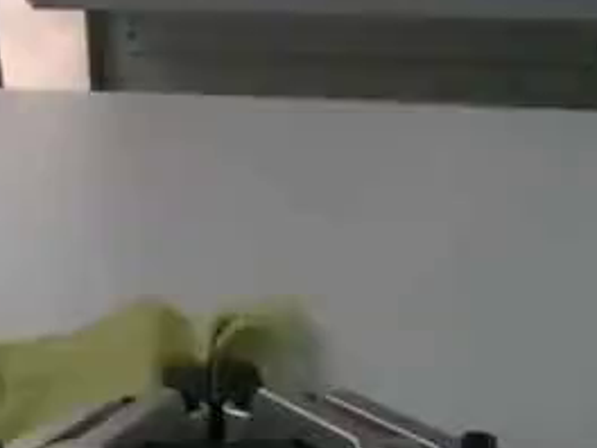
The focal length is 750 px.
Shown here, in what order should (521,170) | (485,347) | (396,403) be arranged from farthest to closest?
(521,170) → (485,347) → (396,403)

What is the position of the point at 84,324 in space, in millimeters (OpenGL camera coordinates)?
(-74, -35, -250)

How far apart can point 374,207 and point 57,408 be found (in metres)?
0.169

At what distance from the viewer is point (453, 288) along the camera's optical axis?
0.284 metres

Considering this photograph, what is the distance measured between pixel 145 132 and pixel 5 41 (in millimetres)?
1331

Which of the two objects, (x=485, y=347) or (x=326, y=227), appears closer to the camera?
(x=485, y=347)

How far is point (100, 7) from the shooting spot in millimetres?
943

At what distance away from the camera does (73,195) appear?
33.0cm

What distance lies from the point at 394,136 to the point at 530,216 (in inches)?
3.58

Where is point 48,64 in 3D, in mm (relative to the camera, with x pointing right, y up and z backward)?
(-539, 342, -1549)

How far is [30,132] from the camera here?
0.387 m

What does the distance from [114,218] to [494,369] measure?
16.2 cm

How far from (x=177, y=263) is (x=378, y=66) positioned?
109.4cm

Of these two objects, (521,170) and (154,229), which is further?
(521,170)

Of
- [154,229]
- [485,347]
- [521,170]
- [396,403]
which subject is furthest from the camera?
[521,170]

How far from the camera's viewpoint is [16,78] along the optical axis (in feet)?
5.219

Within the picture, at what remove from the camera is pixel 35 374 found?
223 mm

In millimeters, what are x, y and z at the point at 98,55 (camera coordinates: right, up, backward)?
(-372, 311, -1344)

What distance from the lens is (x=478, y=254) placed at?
305mm

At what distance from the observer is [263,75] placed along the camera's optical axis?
4.415 ft

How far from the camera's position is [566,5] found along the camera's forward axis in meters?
0.931

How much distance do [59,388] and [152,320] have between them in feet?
0.118
